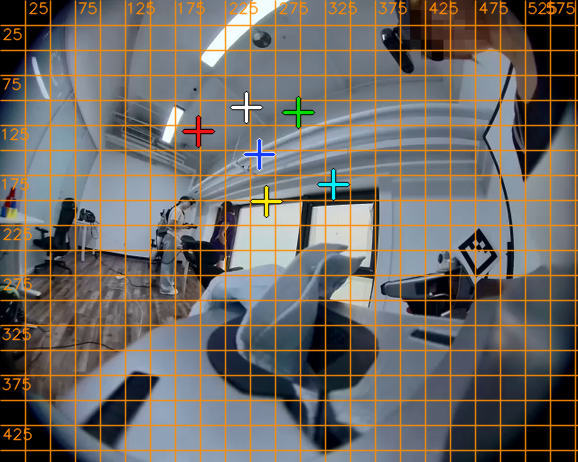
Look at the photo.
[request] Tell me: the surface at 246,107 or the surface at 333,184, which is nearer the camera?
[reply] the surface at 333,184
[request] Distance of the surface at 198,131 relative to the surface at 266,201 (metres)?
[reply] 2.55 m
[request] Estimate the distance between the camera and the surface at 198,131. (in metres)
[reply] 2.54 m
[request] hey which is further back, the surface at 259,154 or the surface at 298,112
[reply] the surface at 298,112
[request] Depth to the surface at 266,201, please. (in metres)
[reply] 2.43 m
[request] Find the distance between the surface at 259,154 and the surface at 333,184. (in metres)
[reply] 0.90 m
